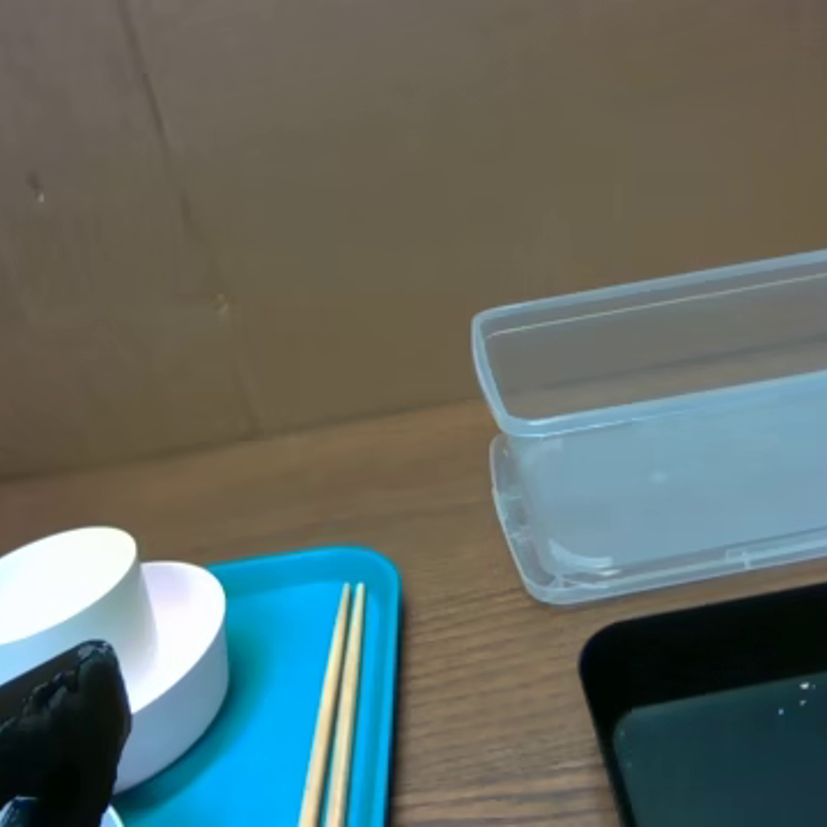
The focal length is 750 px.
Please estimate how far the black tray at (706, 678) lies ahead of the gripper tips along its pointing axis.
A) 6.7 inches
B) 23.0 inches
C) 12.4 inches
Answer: A)
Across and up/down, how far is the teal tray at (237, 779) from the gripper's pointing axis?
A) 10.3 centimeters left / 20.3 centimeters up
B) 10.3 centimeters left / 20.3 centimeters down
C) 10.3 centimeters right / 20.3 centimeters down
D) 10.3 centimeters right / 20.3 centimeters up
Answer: B)
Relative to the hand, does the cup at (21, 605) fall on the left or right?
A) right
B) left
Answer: B)
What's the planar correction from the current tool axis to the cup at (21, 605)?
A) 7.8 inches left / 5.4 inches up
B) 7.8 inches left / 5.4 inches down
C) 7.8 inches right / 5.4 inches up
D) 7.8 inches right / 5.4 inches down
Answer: B)
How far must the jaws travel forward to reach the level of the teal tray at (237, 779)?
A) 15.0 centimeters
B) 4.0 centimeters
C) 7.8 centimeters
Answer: A)
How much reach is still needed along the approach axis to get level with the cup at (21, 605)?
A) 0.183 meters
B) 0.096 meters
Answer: A)
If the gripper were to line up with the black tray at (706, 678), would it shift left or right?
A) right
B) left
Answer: A)
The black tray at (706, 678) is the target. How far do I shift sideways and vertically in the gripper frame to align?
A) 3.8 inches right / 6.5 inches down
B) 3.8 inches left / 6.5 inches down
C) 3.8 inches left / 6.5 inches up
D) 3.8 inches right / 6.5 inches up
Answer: A)
